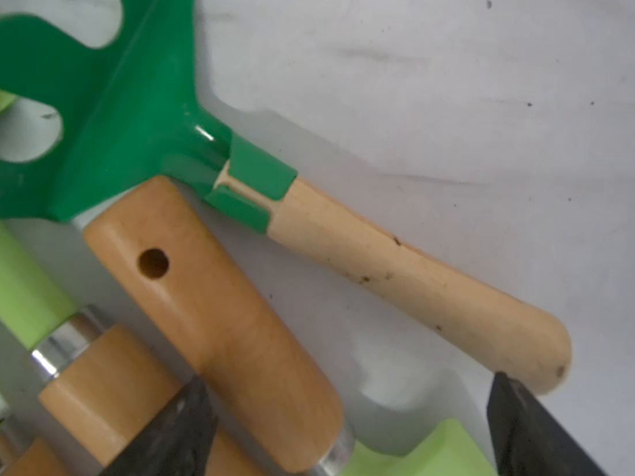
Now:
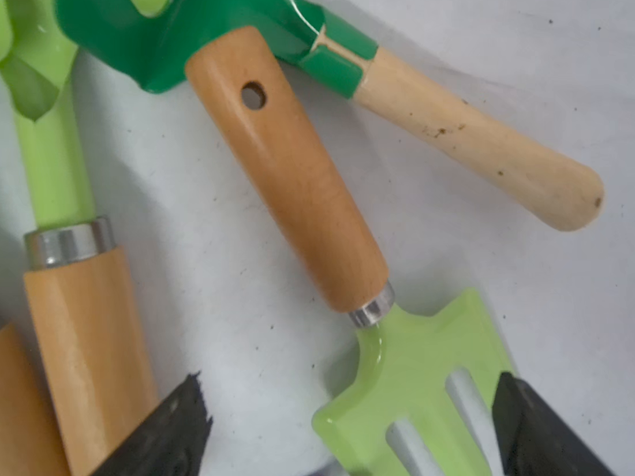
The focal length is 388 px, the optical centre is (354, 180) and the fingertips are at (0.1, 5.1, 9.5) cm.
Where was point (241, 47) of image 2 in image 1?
[139, 212]
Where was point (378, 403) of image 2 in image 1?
out of view
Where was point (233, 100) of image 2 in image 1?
[134, 268]
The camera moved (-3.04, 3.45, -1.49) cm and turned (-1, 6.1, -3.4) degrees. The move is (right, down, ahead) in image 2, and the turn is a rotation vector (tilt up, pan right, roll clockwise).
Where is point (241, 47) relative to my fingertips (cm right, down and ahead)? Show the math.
Same point in image 1: (139, 212)
Lens distortion: small
With the camera's turn undone = (139, 212) rotated by (1, -6.1, 3.4) degrees = (80, 192)
Disparity in x = 80 - 241 = -161 px
Pixels from centre = 80 - 354 = -274 px
Depth = (focal length * move right - pixels from centre * move ahead) / disparity = (388 * (-3.04) - (-274) * (-1.49)) / (-161) = (-1179.52 - 408.26) / (-161) = -1587.78 / (-161) = 9.9 cm
Right of the camera ≈ -2.9 cm
Down from the camera ≈ -3.2 cm
Offset = (right, down, depth) - fingertips = (-2.9, -3.2, 9.9) - (0.1, 5.1, 9.5) = (-3.0, -8.3, 0.4) cm
Would the fingertips close on that exact spot? no
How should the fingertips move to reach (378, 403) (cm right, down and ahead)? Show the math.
Same point in image 1: out of view, so can't triangulate
Estimated depth ≈ 12.7 cm
Right of the camera ≈ 0.8 cm
Down from the camera ≈ 6.8 cm
Offset = (right, down, depth) - fingertips = (0.8, 6.8, 12.7) - (0.1, 5.1, 9.5) = (0.7, 1.7, 3.2) cm
Would the fingertips close on that exact spot? no
